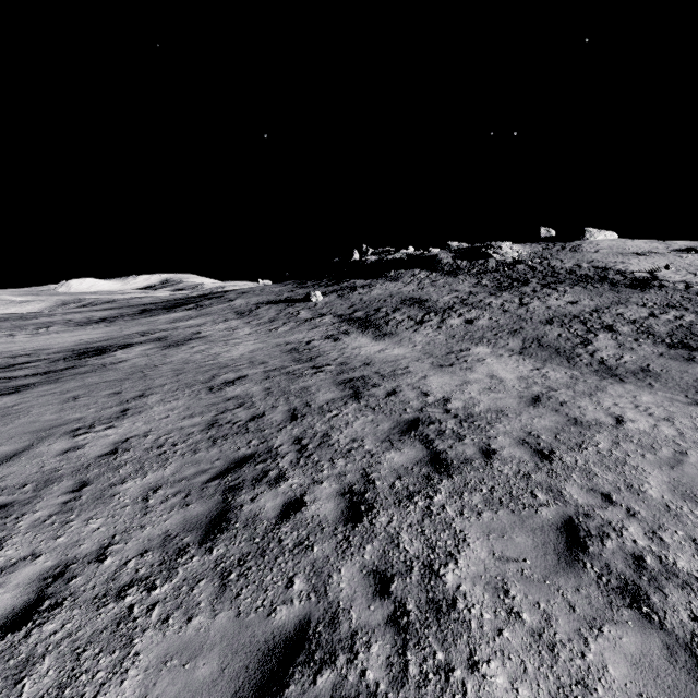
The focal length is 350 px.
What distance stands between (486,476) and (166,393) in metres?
10.1

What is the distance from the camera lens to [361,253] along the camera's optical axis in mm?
79438

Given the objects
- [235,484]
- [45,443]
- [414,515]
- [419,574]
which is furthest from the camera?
[45,443]

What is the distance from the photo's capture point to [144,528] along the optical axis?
5395 mm

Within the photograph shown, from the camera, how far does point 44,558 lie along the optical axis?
481 cm

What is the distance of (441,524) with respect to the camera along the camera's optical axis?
524cm

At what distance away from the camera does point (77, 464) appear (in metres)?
7.34

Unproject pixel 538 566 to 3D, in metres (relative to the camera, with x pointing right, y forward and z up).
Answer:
(2.42, 4.47, -2.79)

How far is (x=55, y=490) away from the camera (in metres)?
6.39

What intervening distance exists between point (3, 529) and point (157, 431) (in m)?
3.54

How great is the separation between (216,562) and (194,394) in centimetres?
765

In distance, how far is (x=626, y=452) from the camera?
7074mm

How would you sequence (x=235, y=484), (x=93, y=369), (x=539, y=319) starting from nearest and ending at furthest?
(x=235, y=484)
(x=93, y=369)
(x=539, y=319)

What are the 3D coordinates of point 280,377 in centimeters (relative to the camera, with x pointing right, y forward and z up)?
(-252, 1292, -107)

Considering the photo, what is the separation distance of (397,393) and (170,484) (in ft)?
21.8

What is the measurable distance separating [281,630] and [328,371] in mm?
10083

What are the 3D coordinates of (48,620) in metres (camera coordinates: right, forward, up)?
(-3.39, 3.94, -3.06)

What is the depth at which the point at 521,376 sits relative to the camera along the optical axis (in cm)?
1248

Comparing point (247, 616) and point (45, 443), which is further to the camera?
point (45, 443)

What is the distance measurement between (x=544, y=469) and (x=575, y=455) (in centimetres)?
99

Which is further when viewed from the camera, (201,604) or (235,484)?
(235,484)

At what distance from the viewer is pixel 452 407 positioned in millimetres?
9727

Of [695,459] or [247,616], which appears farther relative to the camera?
[695,459]
